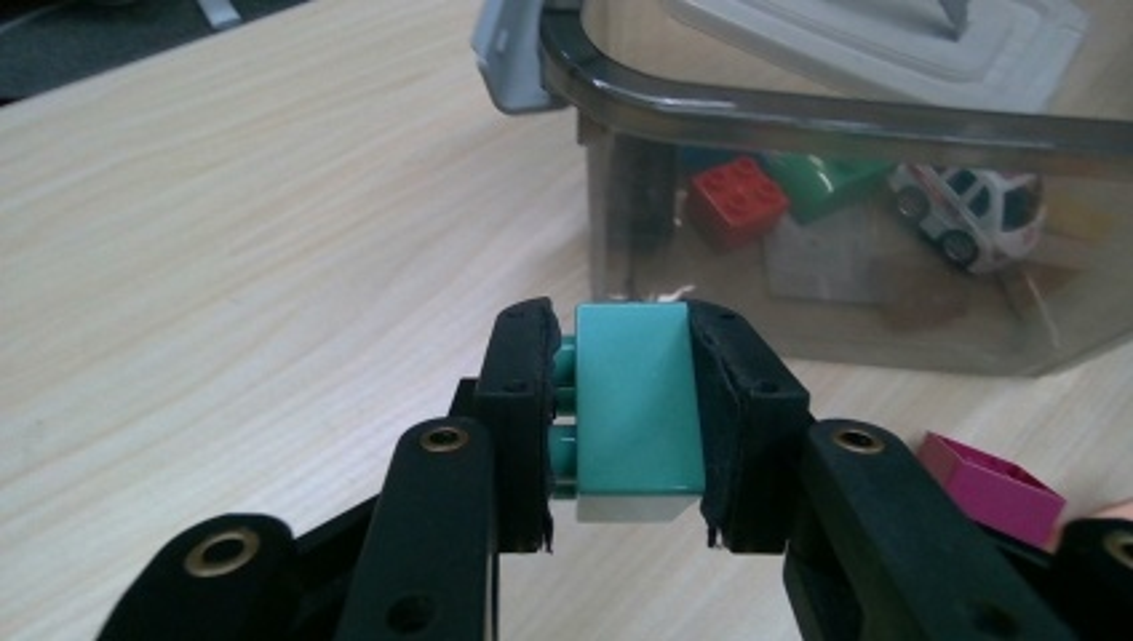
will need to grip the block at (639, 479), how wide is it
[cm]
Approximately 1.9 centimeters.
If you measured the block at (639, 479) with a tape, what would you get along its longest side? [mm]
Approximately 38 millimeters.
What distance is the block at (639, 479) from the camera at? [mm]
Approximately 89 millimeters.
